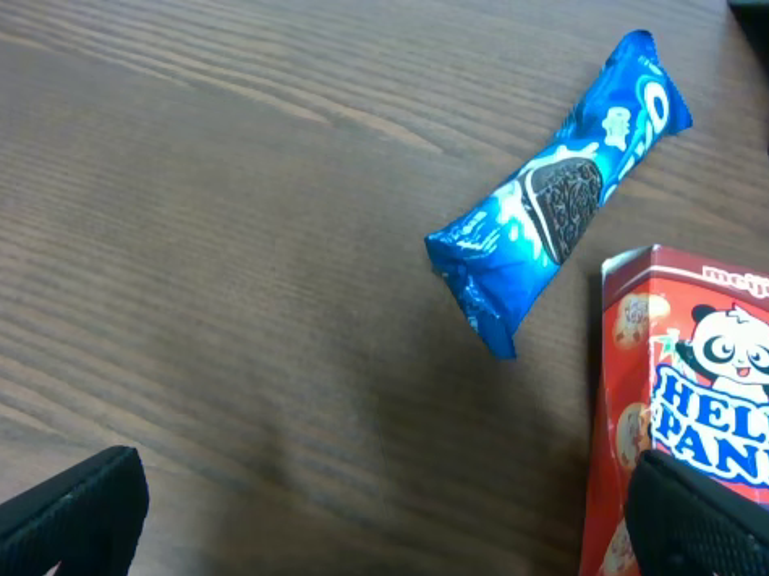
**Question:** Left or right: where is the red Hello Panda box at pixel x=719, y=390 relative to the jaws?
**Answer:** right

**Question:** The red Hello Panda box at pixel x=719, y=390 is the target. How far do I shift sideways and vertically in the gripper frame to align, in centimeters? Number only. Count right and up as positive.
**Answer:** [10.2, -2.4]

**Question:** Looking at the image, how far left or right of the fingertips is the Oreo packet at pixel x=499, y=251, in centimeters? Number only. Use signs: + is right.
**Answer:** 4.1

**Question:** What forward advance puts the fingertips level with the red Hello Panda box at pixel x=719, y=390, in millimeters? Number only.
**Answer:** 58

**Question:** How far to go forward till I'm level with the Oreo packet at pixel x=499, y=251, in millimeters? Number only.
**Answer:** 101

